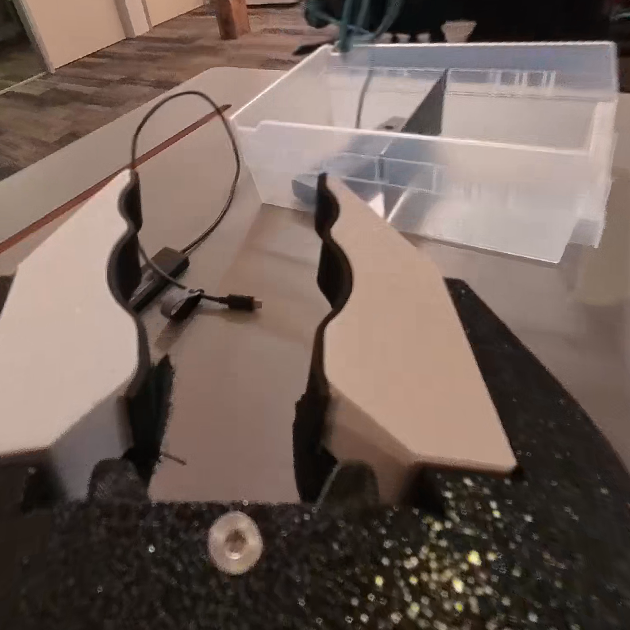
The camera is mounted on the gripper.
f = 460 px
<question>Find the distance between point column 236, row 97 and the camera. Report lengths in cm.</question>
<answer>69.5</answer>
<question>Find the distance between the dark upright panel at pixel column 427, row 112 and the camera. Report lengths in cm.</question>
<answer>46.1</answer>
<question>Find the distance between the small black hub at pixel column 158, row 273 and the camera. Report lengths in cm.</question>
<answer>39.2</answer>
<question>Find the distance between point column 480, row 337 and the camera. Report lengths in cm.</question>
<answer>8.8</answer>
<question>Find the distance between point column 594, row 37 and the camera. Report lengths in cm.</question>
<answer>180.5</answer>
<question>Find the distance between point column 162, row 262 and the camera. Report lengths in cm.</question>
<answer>40.4</answer>
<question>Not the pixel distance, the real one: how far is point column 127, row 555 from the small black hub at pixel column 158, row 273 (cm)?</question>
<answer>36.7</answer>
